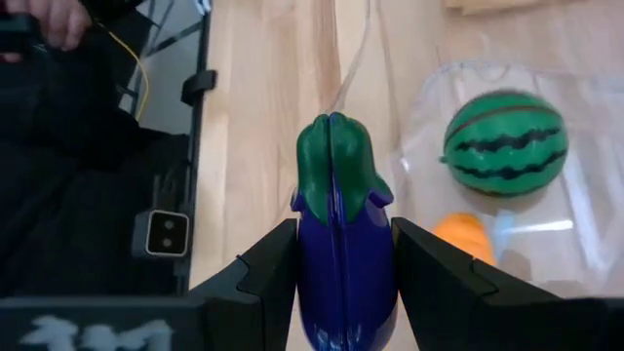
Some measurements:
From the camera's point of view, is pixel [53, 132] or the toy eggplant located at [335, 229] farther away? Tell me briefly.
Pixel [53, 132] is further.
How far back from the lens is pixel [608, 257]? No need to be exact. Tell me briefly.
I'd estimate 17 centimeters.
Which lies at the greater depth: pixel [275, 247] or pixel [87, 209]? Tell me briefly.
Looks like pixel [87, 209].
what is distance of pixel [479, 145] to the camera
No need to be exact. Tell me briefly.
16 centimeters.
Which of these two is further from the camera: pixel [384, 240], pixel [106, 292]? Tell me briefly.
Pixel [106, 292] is farther.
